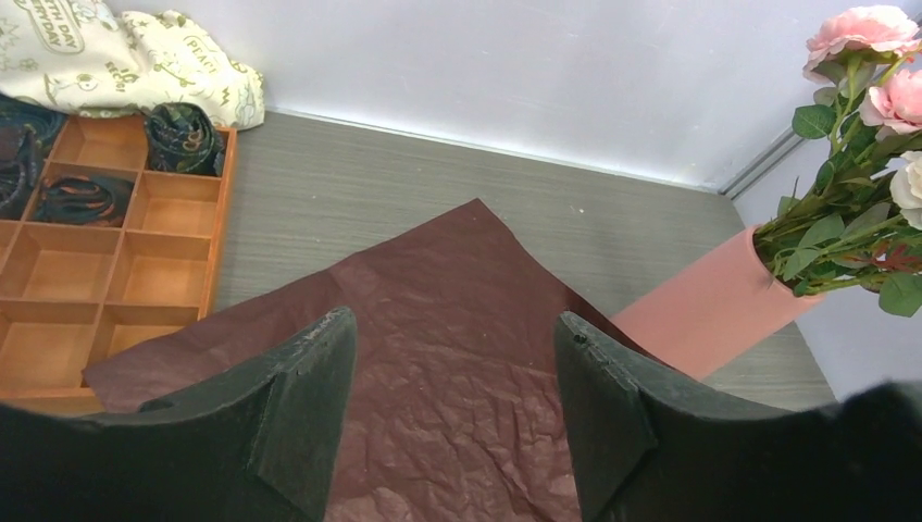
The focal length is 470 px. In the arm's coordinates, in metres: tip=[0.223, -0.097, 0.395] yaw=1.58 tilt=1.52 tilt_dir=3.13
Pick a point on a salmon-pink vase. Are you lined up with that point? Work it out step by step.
Salmon-pink vase: at (721, 305)
Where the gripper would land, going straight down: (324, 512)
Gap right in the image ≈ 0.318 m
Gap up in the image ≈ 0.158 m
Image right, in the arm's axes = (cos(yaw), sin(yaw)) = (cos(1.58), sin(1.58)) = (-0.009, 1.000)
Image up, in the arm's axes = (-sin(yaw), cos(yaw)) = (-1.000, -0.009)
Move = gap right * image right + gap up * image up = 0.318 * (-0.009, 1.000) + 0.158 * (-1.000, -0.009) = (-0.161, 0.317) m
New position = tip + move = (0.223, -0.097) + (-0.161, 0.317) = (0.062, 0.220) m
Distance to move = sqrt((-0.161)^2 + 0.317^2) = 0.356 m
Lined up (within 0.02 m)? 0.356 >= 0.02, so no
